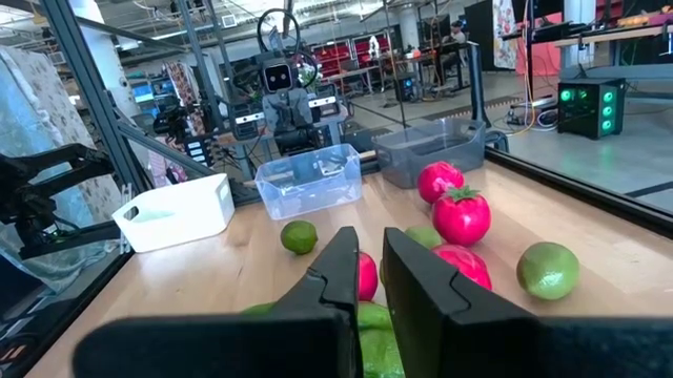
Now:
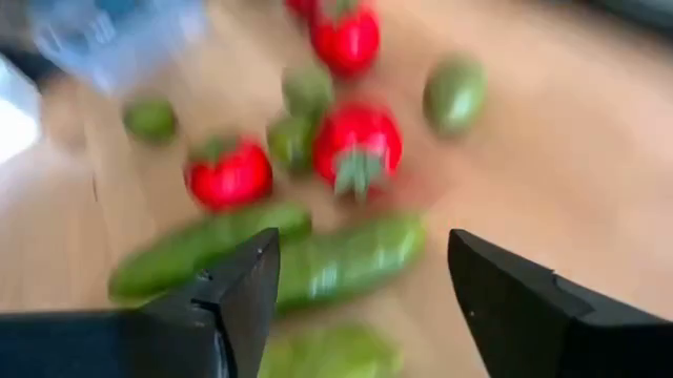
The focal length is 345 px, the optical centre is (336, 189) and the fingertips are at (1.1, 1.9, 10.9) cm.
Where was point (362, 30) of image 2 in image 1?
[474, 212]
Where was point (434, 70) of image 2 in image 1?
[528, 247]
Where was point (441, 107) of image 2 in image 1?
[530, 275]
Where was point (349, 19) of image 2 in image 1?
[465, 204]
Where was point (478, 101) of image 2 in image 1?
[569, 282]
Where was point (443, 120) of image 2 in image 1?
[531, 285]
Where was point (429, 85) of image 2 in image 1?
[522, 258]
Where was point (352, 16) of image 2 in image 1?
[468, 203]
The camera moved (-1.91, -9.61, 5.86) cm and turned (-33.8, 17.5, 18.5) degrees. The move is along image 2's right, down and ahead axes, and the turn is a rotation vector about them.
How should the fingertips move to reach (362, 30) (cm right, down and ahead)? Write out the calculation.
Match in image 1: (474, 212)
Lens distortion: small
With the camera's turn undone = (474, 212) rotated by (33.8, -17.5, -18.5) degrees = (339, -37)
Disparity in y = -37 − 30 = -67 px
Pixels from centre = -37 − 189 = -226 px
Depth = (focal length × move down − pixels from centre × move ahead) / disparity = (345 × (-9.61) − (-226) × 5.86) / (-67) = (-3315.45 − (-1324.36)) / (-67) = -1991.09 / (-67) = 29.7 cm
Right of the camera = (x − centre x) × depth / focal length = (362 − 336) × 29.7 / 345 = 2.2 cm
Down from the camera = (y − centre y) × depth / focal length = (30 − 189) × 29.7 / 345 = -13.7 cm
From the fingertips = (right, down, depth) − fingertips = (2.2, -13.7, 29.7) − (1.1, 1.9, 10.9) = (1.1, -15.6, 18.8) cm
Between the fingers? no
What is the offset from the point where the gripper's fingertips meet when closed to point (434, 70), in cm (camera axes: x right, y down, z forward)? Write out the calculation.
Match in image 1: (528, 247)
Lens distortion: small
With the camera's turn undone = (528, 247) rotated by (33.8, -17.5, -18.5) degrees = (395, -9)
Disparity in y = -9 − 70 = -79 px
Pixels from centre = -9 − 189 = -198 px
Depth = (focal length × move down − pixels from centre × move ahead) / disparity = (345 × (-9.61) − (-198) × 5.86) / (-79) = (-3315.45 − (-1160.28)) / (-79) = -2155.17 / (-79) = 27.3 cm
Right of the camera = (x − centre x) × depth / focal length = (434 − 336) × 27.3 / 345 = 7.8 cm
Down from the camera = (y − centre y) × depth / focal length = (70 − 189) × 27.3 / 345 = -9.4 cm
From the fingertips = (right, down, depth) − fingertips = (7.8, -9.4, 27.3) − (1.1, 1.9, 10.9) = (6.7, -11.3, 16.4) cm
Between the fingers? no
